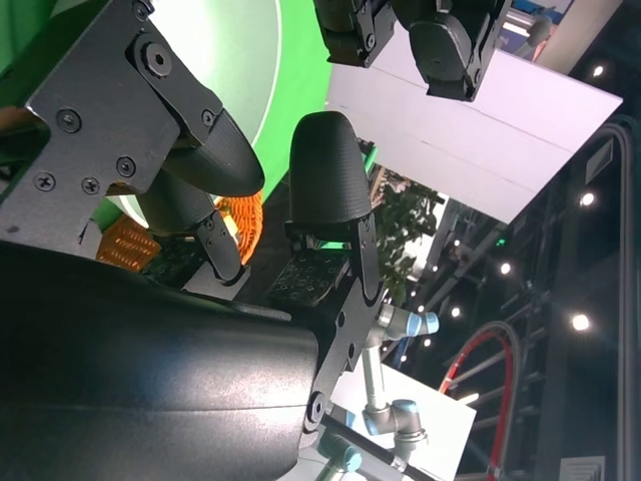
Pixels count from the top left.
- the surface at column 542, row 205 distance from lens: 505 cm
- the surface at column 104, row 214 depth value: 35 cm
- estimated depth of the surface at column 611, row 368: 301 cm
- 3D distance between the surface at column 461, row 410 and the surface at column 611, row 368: 187 cm
